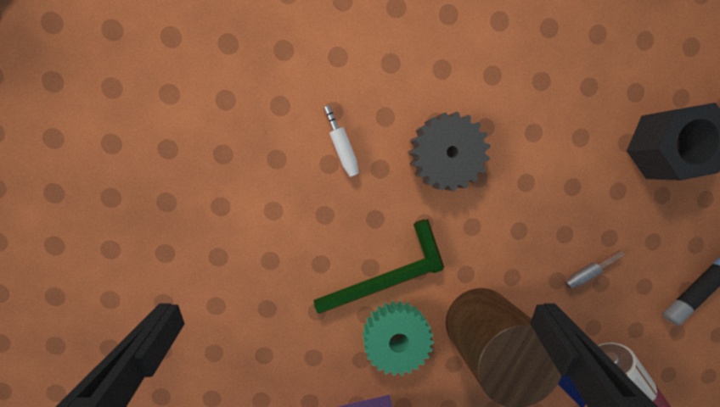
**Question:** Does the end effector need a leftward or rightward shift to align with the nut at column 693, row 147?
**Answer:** Relative to the end effector, the nut at column 693, row 147 falls on the right.

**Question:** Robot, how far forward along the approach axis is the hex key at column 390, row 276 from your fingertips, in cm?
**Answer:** In the pointing direction, the distance still to close between the jaws and the hex key at column 390, row 276 is 7.6 cm.

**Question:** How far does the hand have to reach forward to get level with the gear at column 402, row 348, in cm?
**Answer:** The axial distance from the jaws to the gear at column 402, row 348 is 5.9 cm.

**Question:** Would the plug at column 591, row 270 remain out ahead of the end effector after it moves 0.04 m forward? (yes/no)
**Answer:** yes

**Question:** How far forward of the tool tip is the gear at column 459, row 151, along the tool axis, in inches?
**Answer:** Counting only the direction the gripper points, the gear at column 459, row 151 is ahead of the jaw tips by 3.8 in.

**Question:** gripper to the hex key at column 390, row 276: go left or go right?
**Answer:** From the hand's current position, the hex key at column 390, row 276 is to the right.

